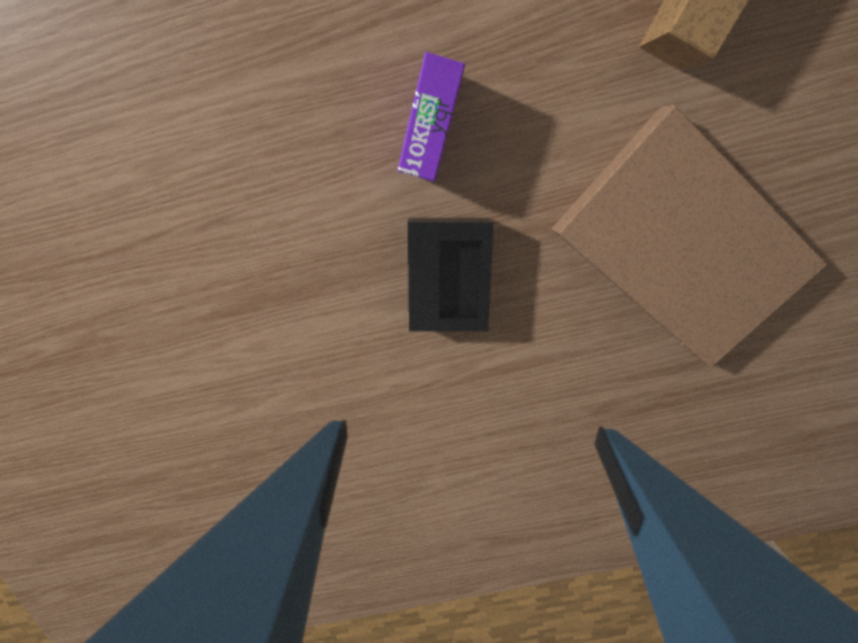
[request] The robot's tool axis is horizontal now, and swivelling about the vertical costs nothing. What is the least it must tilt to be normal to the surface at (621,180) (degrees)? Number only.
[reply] 90
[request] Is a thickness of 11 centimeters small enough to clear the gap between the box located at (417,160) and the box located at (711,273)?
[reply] Nope
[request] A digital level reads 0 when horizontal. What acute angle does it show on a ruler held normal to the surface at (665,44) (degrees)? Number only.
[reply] 0
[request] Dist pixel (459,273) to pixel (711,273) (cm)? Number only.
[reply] 14
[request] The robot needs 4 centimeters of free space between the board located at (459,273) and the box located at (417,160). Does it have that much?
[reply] Nope
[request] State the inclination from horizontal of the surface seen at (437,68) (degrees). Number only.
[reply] 0
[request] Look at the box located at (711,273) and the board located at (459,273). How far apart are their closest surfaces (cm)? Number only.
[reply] 3
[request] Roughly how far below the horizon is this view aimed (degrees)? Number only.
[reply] 70
